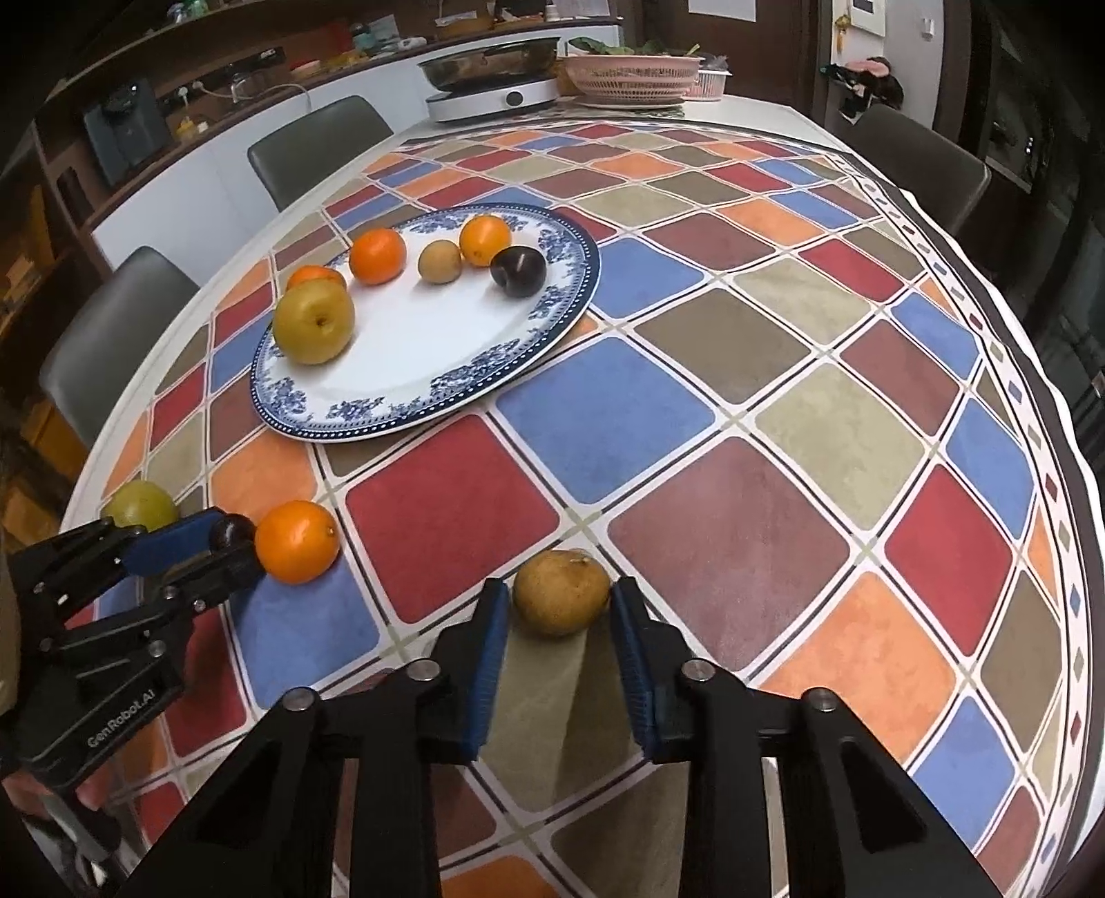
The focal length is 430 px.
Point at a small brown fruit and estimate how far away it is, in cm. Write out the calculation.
Location: (561, 587)
Opposite edges: (528, 623), (593, 558)
Span in pixels = √((593 - 528)² + (623 - 558)²) = 92 px
Actual span ≈ 2.6 cm
Distance from the camera = focal length × actual span / span in pixels = 430 × 2.6 / 92 = 12.2 cm
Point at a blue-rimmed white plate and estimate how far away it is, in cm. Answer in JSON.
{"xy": [427, 350], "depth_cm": 20.1}
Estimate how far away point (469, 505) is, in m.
0.156
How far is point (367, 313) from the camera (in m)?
0.229
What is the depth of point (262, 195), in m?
0.763
